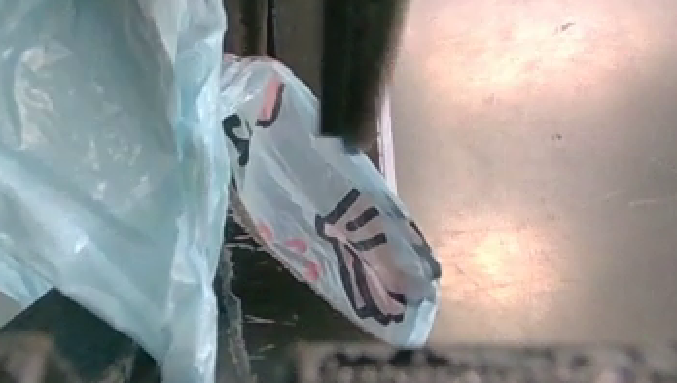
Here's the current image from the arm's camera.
### How far does the camera sit from the surface at (584, 34)? (Unit: centimetres) Leave out the unit.
54.5

### What distance is the surface at (150, 28) from the camera at? (Unit: centimetres) Leave out the unit.
9.0

### Are the camera and the surface at (635, 129) less than 100cm apart? Yes or no?
yes

### Tell me the distance from the camera to the surface at (584, 288). (Unit: centimetres) Leave out the unit.
52.5

